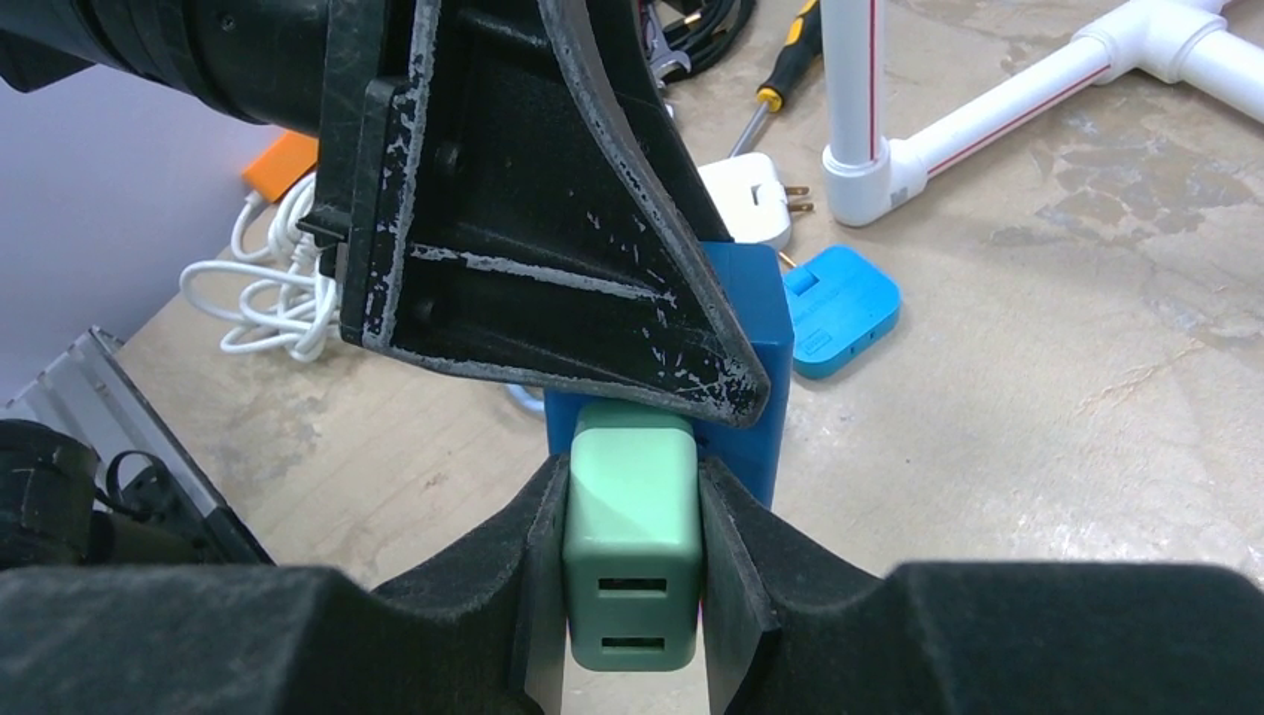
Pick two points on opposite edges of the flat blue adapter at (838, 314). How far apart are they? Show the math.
Physical size ≈ 5.6 cm
Edges: (801, 265), (864, 350)
Size in the image = √((864 − 801)² + (350 − 265)²) = 106 px
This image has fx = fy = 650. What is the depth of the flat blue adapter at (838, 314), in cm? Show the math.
Depth = focal length × physical size / size in the image = 650 × 5.6 / 106 = 34.3 cm
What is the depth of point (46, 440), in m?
0.289
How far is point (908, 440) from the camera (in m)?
0.296
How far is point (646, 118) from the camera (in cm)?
17.5
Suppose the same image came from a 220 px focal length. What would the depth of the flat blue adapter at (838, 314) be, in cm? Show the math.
Depth = focal length × physical size / size in the image = 220 × 5.6 / 106 = 11.6 cm
